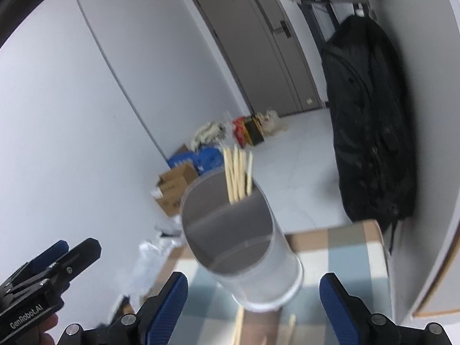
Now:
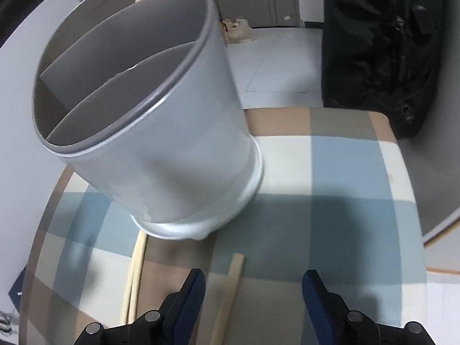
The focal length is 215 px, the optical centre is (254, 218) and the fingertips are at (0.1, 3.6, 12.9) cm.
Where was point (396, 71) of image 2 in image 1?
[380, 184]
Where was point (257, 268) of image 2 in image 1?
[302, 320]
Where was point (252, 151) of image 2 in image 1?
[297, 264]
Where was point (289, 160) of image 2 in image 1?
[317, 264]
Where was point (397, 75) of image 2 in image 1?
[381, 186]
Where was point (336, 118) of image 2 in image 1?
[343, 233]
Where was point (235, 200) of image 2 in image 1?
[291, 291]
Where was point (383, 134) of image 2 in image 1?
[372, 236]
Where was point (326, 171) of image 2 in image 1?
[335, 268]
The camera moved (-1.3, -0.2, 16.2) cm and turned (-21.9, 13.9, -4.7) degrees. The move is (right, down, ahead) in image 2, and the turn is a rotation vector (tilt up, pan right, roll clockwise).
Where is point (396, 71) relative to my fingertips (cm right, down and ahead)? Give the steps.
Match in image 1: (380, 184)
Lens distortion: too large to triangulate
Depth by eye ≈ 16.3 cm
Right of the camera ≈ 16.5 cm
Down from the camera ≈ -17.2 cm
From the fingertips = (right, down, depth) − fingertips = (16.5, -17.2, 16.3) − (0.1, 3.6, 12.9) = (16.4, -20.8, 3.4) cm
Between the fingers? no
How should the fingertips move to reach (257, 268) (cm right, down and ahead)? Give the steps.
Match in image 1: (302, 320)
Lens distortion: too large to triangulate
Depth by eye ≈ 13.1 cm
Right of the camera = (x − centre x) × depth ÷ focal length = (257 − 254) × 13.1 ÷ 215 = 0.2 cm
Down from the camera = (y − centre y) × depth ÷ focal length = (268 − 218) × 13.1 ÷ 215 = 3.0 cm
From the fingertips = (right, down, depth) − fingertips = (0.2, 3.0, 13.1) − (0.1, 3.6, 12.9) = (0.1, -0.6, 0.2) cm
Between the fingers? yes
